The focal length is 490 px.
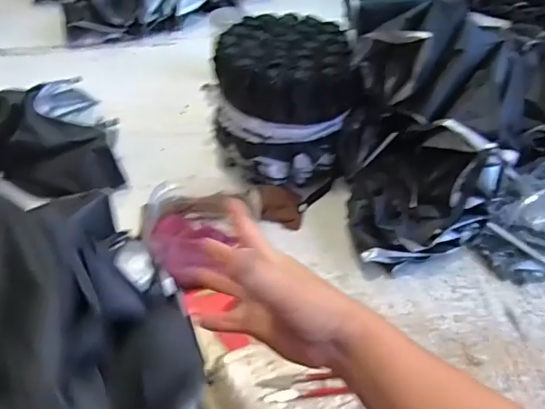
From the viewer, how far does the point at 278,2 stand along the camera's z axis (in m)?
1.698

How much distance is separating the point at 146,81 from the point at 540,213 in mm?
893

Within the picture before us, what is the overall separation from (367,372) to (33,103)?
30.72 inches

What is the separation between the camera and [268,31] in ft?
2.762

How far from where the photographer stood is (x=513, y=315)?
0.699m

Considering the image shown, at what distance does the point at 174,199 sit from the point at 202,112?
372mm

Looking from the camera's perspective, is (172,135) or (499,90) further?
(172,135)

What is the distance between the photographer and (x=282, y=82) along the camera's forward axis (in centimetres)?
71.2

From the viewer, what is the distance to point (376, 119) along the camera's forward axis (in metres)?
0.797

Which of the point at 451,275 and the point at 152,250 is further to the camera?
the point at 451,275

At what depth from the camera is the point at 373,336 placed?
33.7cm

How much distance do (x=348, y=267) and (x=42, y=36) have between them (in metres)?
1.263

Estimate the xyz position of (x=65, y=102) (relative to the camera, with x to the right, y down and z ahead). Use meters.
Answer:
(-0.384, -0.189, 0.908)

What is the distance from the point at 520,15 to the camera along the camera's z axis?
1539mm

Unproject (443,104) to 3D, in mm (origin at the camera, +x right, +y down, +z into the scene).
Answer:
(248, -145, 697)

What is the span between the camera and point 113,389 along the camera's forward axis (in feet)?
0.986

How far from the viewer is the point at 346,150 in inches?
33.70

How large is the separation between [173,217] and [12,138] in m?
0.320

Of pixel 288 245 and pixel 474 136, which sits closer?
pixel 474 136

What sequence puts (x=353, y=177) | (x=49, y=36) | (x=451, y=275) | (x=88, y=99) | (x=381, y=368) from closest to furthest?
1. (x=381, y=368)
2. (x=451, y=275)
3. (x=353, y=177)
4. (x=88, y=99)
5. (x=49, y=36)

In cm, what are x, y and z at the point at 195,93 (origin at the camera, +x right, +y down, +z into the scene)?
(-18.2, -26.1, 114.4)

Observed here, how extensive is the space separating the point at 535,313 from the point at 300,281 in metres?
0.508

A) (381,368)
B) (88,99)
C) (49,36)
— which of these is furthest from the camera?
(49,36)
